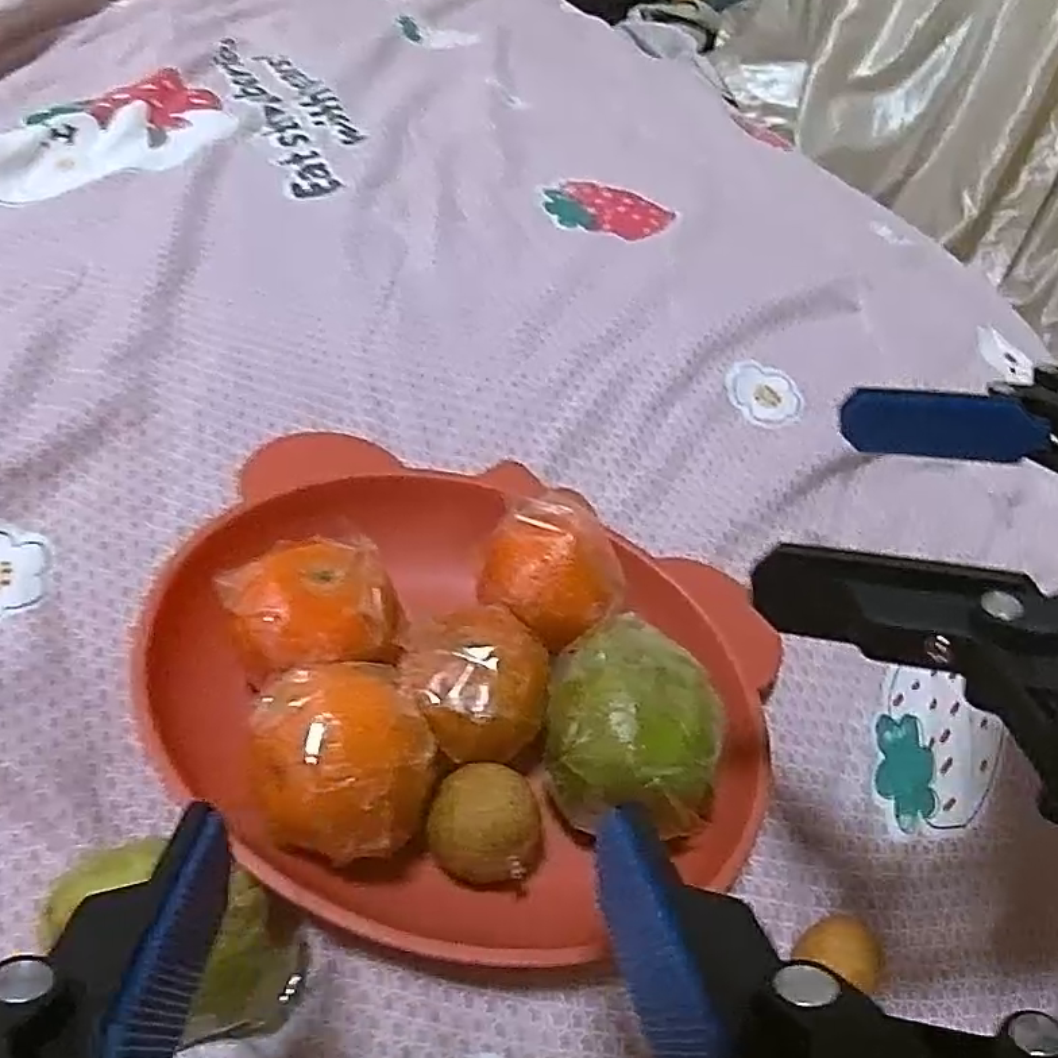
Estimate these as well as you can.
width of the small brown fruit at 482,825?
Just about 2.7 centimetres.
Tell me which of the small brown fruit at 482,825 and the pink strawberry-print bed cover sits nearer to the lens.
Going with the small brown fruit.
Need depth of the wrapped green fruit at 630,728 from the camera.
Around 17.6 centimetres.
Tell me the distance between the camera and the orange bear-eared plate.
Estimated at 19.1 centimetres.
